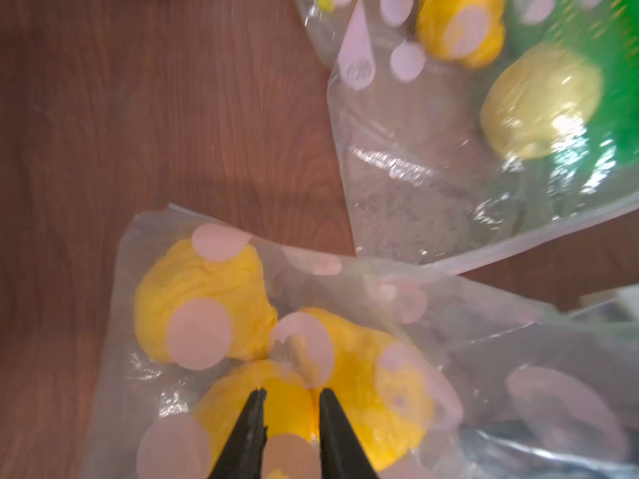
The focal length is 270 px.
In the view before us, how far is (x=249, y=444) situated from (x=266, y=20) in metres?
0.264

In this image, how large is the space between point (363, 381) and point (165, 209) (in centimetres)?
15.4

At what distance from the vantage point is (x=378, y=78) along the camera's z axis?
9.24 inches

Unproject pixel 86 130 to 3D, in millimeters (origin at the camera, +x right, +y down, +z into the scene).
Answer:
(-152, -67, 163)

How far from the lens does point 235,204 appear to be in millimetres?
187

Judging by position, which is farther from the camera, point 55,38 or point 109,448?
point 55,38

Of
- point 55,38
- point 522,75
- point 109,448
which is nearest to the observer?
point 109,448

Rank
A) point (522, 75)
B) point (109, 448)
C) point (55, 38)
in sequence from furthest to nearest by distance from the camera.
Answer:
point (522, 75)
point (55, 38)
point (109, 448)

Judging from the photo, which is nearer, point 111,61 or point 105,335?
point 105,335

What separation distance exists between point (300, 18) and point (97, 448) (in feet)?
1.041

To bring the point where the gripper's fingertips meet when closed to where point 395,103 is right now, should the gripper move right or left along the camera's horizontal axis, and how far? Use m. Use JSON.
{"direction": "right", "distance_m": 0.072}

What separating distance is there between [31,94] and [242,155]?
0.135 m

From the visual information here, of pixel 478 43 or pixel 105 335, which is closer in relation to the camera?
pixel 105 335

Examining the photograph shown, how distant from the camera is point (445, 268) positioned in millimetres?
225

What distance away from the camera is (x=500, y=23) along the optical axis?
222 mm

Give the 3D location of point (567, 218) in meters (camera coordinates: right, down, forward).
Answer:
(0.203, -0.016, 0.243)

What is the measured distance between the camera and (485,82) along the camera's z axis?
0.258 meters

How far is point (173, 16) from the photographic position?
0.194 m

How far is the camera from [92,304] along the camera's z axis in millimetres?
150

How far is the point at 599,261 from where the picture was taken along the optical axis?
11.68 inches

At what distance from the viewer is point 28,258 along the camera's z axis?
0.466 ft

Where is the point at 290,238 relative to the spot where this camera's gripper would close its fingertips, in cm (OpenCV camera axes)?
(-1.3, -5.3, 10.2)

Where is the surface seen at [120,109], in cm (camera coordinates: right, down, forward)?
(-13.5, -8.3, 17.2)

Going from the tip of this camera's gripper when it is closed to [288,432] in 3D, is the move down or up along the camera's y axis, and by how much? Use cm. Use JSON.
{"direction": "down", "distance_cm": 2.2}

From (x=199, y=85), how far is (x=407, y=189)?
177 mm

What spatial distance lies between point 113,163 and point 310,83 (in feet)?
0.512

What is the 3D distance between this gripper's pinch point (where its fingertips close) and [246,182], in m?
0.141
